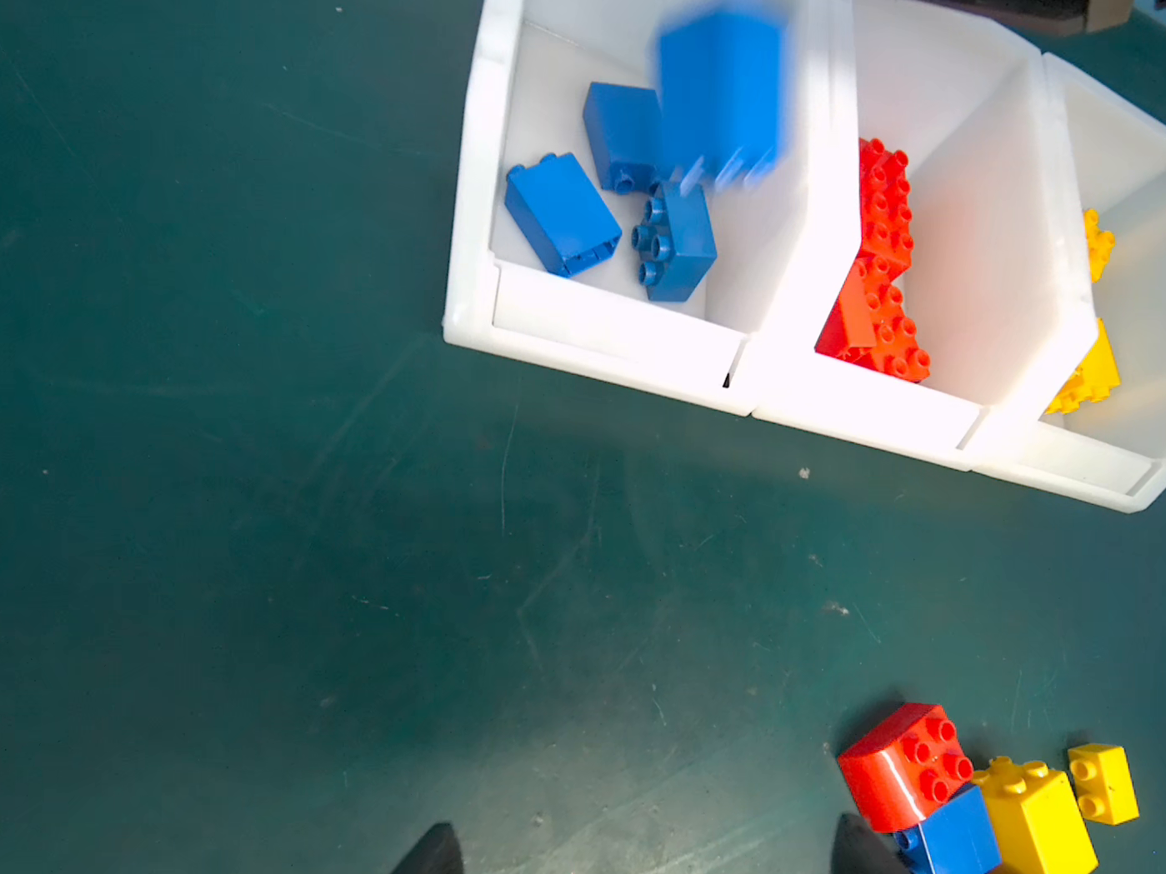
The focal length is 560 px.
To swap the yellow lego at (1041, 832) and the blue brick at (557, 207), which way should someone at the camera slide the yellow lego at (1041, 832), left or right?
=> left
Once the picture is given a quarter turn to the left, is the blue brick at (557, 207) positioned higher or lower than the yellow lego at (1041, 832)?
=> lower
